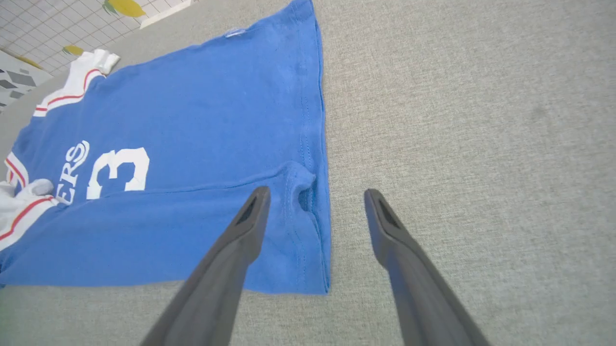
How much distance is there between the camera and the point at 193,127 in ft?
0.756

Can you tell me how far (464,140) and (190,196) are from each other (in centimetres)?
21.6

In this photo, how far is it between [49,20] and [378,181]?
1260 mm

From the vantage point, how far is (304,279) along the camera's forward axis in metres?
0.153

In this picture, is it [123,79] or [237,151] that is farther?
[123,79]

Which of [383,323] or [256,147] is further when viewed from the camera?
[256,147]

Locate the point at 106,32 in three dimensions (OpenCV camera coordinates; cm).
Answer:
(-75.3, -52.0, 84.8)

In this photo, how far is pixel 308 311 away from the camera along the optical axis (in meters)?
0.159

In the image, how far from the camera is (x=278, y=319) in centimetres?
16.4

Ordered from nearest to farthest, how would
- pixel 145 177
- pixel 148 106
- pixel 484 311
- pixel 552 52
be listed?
pixel 484 311 < pixel 552 52 < pixel 145 177 < pixel 148 106

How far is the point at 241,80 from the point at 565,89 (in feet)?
0.830

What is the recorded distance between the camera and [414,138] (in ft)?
0.544

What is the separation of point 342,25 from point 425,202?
17.3cm

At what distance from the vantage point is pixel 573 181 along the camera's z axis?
0.448ft

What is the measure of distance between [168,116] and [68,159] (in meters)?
0.156

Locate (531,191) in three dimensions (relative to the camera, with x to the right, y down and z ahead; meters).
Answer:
(0.136, 0.012, 0.141)

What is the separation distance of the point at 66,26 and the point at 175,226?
113.0 cm

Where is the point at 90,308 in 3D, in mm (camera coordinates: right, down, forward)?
(-207, 131, 215)

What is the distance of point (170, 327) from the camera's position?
51 millimetres

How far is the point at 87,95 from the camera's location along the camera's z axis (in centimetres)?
30.0

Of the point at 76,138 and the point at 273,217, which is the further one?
the point at 76,138

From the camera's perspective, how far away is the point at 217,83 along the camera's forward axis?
24.2cm

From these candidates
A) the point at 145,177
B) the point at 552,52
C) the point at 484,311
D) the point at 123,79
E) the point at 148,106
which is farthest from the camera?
the point at 123,79
